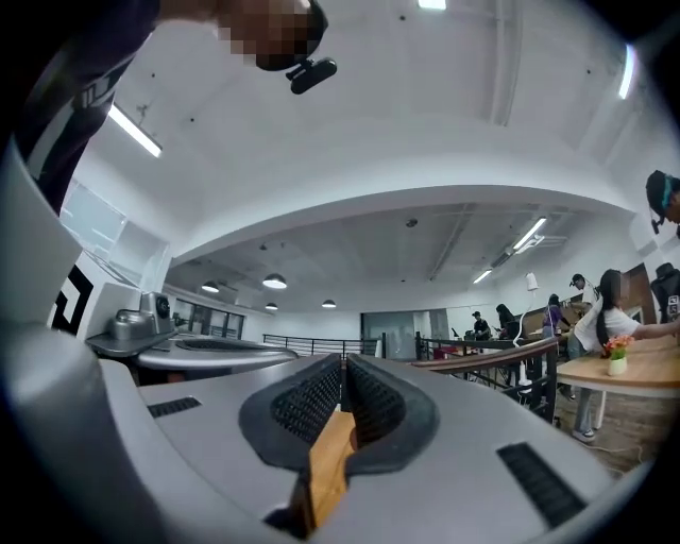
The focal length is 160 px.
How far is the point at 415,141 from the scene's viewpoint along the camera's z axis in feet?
4.936

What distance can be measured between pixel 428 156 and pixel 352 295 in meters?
6.729

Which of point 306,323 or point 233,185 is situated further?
point 306,323

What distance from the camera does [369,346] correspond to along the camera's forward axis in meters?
7.318

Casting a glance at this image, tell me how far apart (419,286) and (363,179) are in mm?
6637

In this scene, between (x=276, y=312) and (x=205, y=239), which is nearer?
(x=205, y=239)

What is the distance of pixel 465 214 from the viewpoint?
121.75 inches

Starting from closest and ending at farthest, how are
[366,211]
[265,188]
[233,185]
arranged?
[366,211]
[265,188]
[233,185]

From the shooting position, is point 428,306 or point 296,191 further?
point 428,306

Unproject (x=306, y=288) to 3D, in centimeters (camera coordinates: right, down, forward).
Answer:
(-188.6, 76.8, 816.4)

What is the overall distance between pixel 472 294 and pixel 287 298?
30.040 ft

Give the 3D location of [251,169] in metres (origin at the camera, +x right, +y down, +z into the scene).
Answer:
(-1.692, -1.925, 2.426)

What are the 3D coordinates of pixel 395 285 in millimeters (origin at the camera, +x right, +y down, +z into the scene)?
(2470, 546, 7311)

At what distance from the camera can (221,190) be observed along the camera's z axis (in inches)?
103.05

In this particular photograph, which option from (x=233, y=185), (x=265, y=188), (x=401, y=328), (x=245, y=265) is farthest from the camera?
(x=401, y=328)

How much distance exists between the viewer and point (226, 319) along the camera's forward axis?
23.364ft

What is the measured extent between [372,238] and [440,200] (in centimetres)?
327.6

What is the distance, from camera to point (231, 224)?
1.976 meters

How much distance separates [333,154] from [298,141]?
38.77 inches

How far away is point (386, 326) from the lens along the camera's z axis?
24.615ft

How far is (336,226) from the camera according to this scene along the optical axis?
411.9cm

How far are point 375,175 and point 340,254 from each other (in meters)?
3.954

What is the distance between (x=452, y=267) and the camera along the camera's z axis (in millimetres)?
5707
